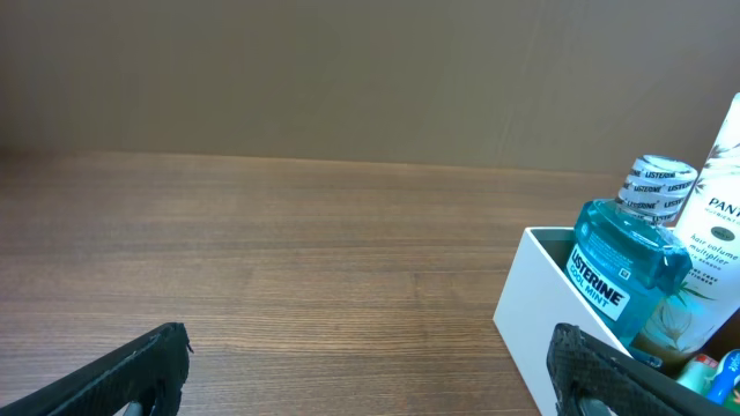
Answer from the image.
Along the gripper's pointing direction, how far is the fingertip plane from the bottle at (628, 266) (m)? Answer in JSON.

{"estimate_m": 0.12}

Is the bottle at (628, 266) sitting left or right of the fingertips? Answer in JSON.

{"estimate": "right"}

